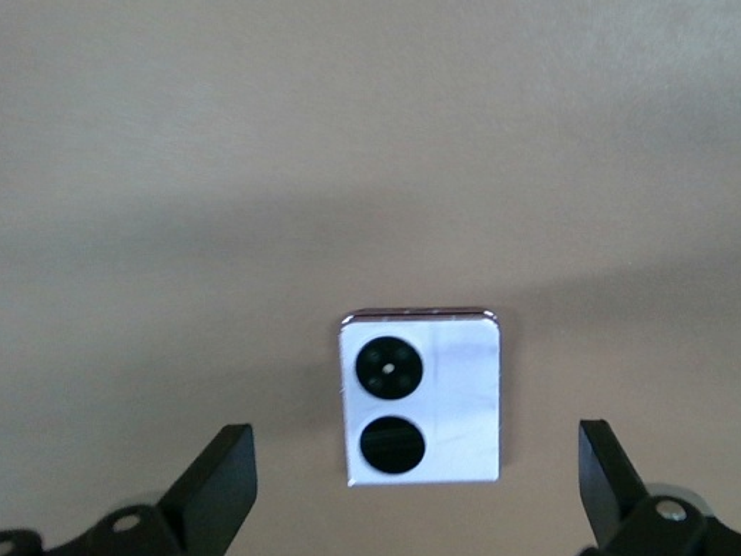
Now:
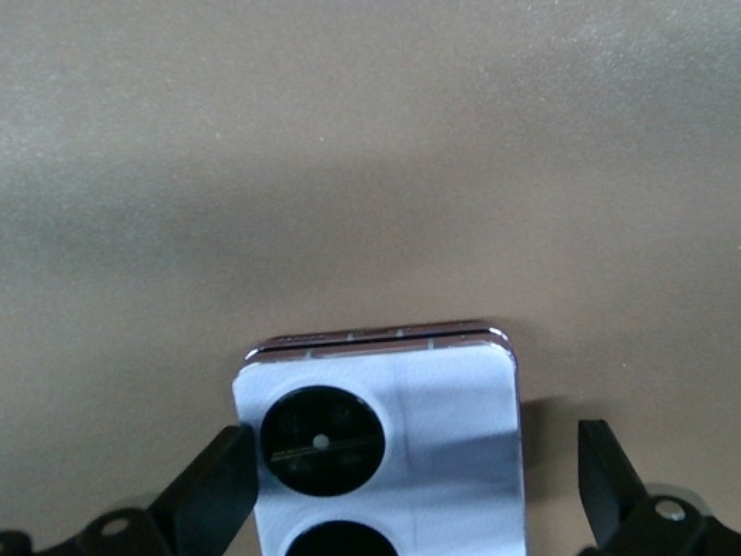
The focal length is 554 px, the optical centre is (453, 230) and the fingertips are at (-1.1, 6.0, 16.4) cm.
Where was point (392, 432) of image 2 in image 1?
[428, 366]
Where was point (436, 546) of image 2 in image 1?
[447, 435]
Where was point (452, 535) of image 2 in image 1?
[458, 429]
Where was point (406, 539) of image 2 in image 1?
[430, 430]
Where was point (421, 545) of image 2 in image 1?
[439, 434]
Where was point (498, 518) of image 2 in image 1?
[484, 420]
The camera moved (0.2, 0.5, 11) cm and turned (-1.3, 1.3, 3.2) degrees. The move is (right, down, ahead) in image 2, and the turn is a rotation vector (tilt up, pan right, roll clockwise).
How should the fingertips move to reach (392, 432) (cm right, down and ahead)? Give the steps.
Same point in image 1: (428, 366)
Lens distortion: small
Corrected for the turn = (428, 366) rotated by (1.3, -1.3, -3.2) degrees = (423, 354)
Disparity in y = 354 - 432 = -78 px
Pixels from centre = 354 - 230 = 124 px
Depth = (focal length × move down - pixels from centre × move ahead) / disparity = (554 × 0.5 - 124 × 11) / (-78) = (277 - 1364) / (-78) = -1087 / (-78) = 13.9 cm
Right of the camera = (x - centre x) × depth / focal length = (392 - 453) × 13.9 / 554 = -1.5 cm
Down from the camera = (y - centre y) × depth / focal length = (432 - 230) × 13.9 / 554 = 5.1 cm
Offset = (right, down, depth) - fingertips = (-1.5, 5.1, 13.9) - (-1.1, 6.0, 16.4) = (-0.4, -0.9, -2.5) cm
Is that point where the fingertips would close? maybe
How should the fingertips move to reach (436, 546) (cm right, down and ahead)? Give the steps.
Same point in image 1: (447, 435)
Lens distortion: small
Corrected for the turn = (447, 435) rotated by (1.3, -1.3, -3.2) degrees = (446, 421)
Disparity in y = 421 - 546 = -125 px
Pixels from centre = 421 - 230 = 191 px
Depth = (focal length × move down - pixels from centre × move ahead) / disparity = (554 × 0.5 - 191 × 11) / (-125) = (277 - 2101) / (-125) = -1824 / (-125) = 14.6 cm
Right of the camera = (x - centre x) × depth / focal length = (436 - 453) × 14.6 / 554 = -0.4 cm
Down from the camera = (y - centre y) × depth / focal length = (546 - 230) × 14.6 / 554 = 8.3 cm
Offset = (right, down, depth) - fingertips = (-0.4, 8.3, 14.6) - (-1.1, 6.0, 16.4) = (0.7, 2.3, -1.8) cm
Is that point where the fingertips would close? no
